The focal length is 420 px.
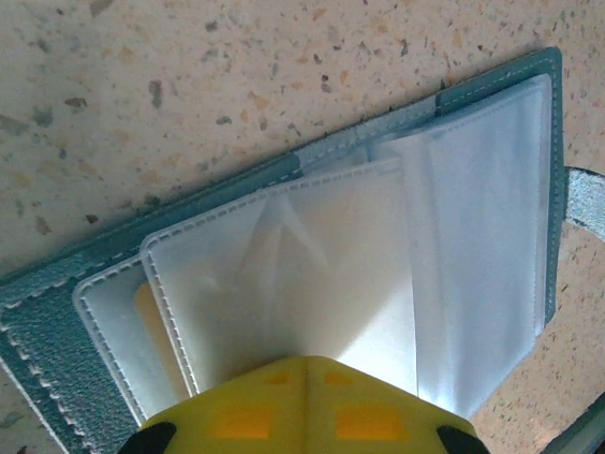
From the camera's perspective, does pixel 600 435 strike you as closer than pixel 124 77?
No

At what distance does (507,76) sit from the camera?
118mm

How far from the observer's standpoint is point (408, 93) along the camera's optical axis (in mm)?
101

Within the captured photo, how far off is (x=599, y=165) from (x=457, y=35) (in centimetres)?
11.1

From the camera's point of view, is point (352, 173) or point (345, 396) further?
point (352, 173)

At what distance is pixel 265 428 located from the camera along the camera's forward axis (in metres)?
0.067

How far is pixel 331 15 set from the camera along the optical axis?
84mm

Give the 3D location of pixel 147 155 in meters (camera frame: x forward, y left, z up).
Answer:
(0.070, 0.026, 0.012)

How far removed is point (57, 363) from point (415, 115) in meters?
0.090

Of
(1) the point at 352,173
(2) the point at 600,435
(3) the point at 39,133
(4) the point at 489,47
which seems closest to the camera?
(3) the point at 39,133

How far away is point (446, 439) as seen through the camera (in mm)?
61

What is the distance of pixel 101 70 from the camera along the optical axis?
0.063 metres

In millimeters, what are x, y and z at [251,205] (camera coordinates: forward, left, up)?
(81, 10, 4)

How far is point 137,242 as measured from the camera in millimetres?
71

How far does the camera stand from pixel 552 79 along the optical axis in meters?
0.131

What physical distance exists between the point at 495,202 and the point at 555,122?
0.129 feet

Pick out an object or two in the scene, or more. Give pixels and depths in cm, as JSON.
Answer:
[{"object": "grey strap", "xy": [600, 200], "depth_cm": 14.1}]
